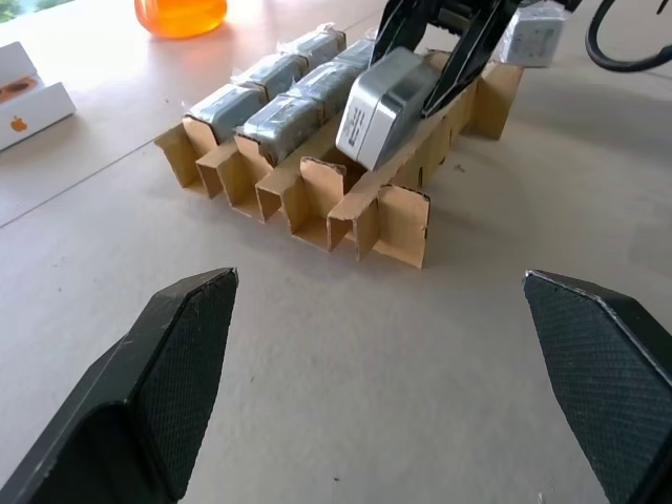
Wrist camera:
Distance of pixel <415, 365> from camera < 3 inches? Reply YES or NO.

NO

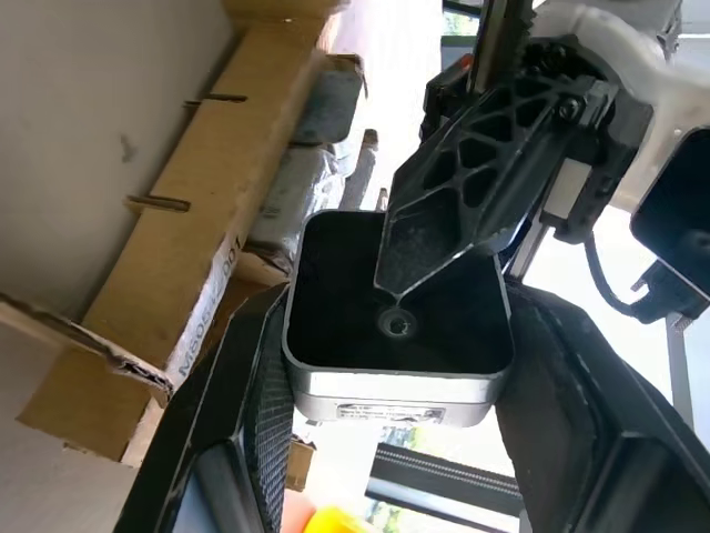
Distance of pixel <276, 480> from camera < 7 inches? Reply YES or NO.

YES

